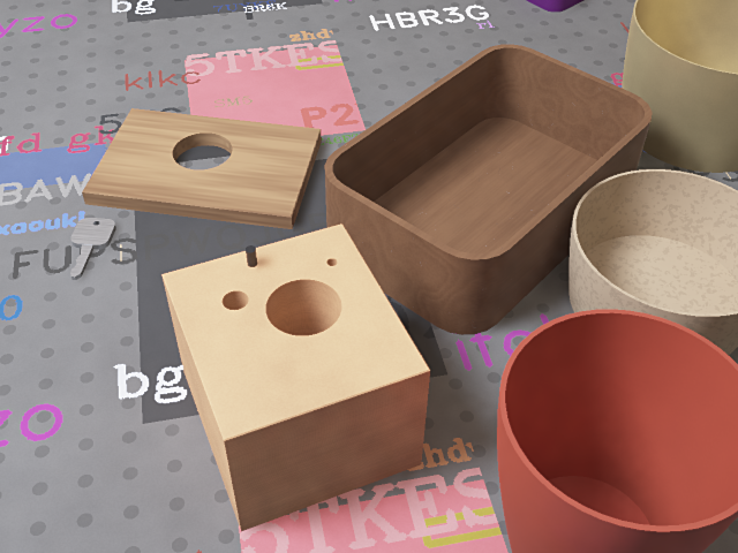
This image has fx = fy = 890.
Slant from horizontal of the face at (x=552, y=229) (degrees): 90
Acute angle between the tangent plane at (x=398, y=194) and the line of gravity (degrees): 90
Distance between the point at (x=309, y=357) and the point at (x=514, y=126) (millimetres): 295
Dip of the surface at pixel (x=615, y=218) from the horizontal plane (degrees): 82
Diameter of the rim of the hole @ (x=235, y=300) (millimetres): 12
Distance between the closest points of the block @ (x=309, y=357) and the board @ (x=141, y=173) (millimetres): 80
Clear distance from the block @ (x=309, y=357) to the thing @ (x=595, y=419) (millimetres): 34
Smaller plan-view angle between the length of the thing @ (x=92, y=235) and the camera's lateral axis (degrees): 85
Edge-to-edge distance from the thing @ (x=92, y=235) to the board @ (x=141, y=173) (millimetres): 14
